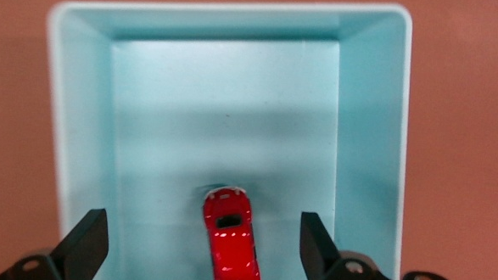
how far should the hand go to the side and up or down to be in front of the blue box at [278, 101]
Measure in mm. right 63 mm and up 39 mm
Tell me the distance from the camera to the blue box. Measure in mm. 330 mm
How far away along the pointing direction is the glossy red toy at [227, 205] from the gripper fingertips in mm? 131 mm
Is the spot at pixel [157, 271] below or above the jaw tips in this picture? below
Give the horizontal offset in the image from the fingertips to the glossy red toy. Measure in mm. right 11 mm
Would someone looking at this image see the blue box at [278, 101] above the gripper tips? yes
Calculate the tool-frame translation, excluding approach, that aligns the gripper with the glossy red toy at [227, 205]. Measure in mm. right 11 mm and down 52 mm
